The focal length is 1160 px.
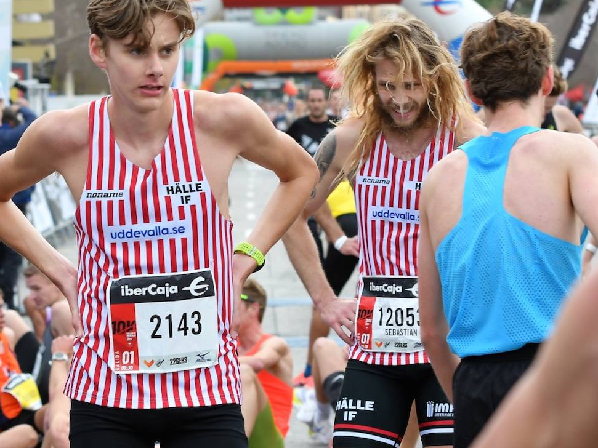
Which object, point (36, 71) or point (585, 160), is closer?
point (585, 160)

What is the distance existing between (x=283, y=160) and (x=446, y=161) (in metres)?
0.49

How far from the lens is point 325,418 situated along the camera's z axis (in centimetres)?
683

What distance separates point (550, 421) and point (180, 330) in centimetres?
193

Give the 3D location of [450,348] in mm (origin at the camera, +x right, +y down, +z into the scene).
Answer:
(421, 347, 3256)

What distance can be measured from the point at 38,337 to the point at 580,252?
656 cm

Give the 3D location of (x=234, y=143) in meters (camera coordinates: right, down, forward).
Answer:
(-0.18, -0.22, 3.21)

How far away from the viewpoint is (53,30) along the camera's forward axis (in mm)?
54010

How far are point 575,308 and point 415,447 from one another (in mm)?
5674

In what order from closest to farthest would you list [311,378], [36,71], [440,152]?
1. [440,152]
2. [311,378]
3. [36,71]

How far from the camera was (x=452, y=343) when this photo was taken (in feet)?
10.3

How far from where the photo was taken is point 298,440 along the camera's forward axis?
7074mm

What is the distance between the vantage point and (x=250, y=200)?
24459mm

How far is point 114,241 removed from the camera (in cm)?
308

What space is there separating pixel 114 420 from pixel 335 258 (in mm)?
5152

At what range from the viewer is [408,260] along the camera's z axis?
4.00 metres

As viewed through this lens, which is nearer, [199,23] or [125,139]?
[125,139]

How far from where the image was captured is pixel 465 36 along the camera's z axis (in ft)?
10.5

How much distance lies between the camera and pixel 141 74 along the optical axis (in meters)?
3.02

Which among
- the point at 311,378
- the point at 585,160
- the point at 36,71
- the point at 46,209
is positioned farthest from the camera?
the point at 36,71

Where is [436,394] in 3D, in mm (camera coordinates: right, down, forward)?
(453, 560, 3851)

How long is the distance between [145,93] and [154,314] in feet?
1.92

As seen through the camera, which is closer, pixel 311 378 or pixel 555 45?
pixel 555 45
